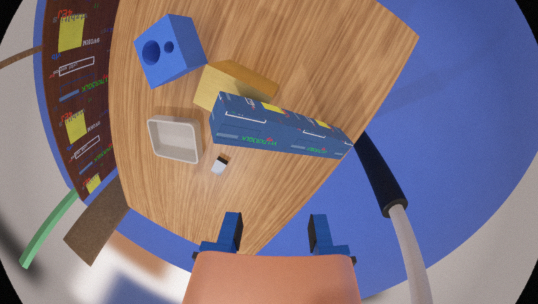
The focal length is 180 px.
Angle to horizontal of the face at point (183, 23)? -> 90°
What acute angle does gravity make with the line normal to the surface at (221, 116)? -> 56°
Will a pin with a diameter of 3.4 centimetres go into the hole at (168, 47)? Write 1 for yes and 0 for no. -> 0
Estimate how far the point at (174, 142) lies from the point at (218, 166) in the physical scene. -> 13.8 centimetres
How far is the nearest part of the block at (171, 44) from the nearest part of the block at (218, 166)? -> 20.7 centimetres
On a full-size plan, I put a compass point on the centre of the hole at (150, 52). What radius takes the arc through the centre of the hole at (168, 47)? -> 4.3 centimetres
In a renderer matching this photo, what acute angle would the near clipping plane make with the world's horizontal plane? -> 33°
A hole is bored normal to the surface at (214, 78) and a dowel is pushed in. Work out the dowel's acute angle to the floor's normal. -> 0°
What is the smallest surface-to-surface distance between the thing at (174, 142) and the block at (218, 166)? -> 3.6 centimetres
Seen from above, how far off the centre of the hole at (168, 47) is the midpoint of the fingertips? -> 24.5 centimetres
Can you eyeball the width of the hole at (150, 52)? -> 4.7 centimetres
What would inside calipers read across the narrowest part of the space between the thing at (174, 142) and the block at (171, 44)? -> 8.8 centimetres
